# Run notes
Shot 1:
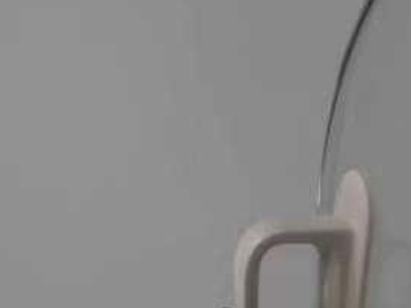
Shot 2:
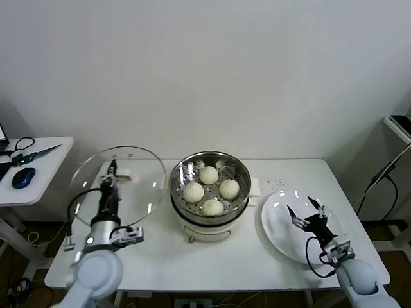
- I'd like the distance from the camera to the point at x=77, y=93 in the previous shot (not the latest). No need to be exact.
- roughly 61 cm
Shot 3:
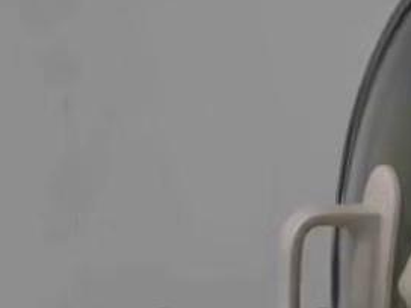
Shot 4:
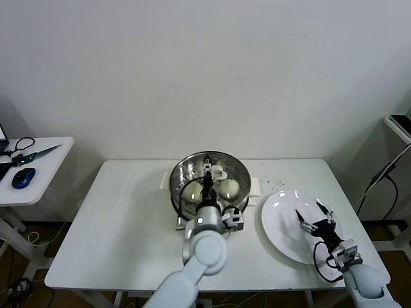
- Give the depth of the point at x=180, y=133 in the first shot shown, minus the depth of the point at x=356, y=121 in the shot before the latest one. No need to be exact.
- 28 cm
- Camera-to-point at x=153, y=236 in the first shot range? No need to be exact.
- roughly 63 cm
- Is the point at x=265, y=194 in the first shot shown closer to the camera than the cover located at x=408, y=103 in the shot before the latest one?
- no
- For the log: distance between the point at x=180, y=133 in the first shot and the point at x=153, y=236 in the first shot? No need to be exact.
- roughly 14 cm
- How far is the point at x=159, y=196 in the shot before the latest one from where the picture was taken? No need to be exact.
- roughly 52 cm
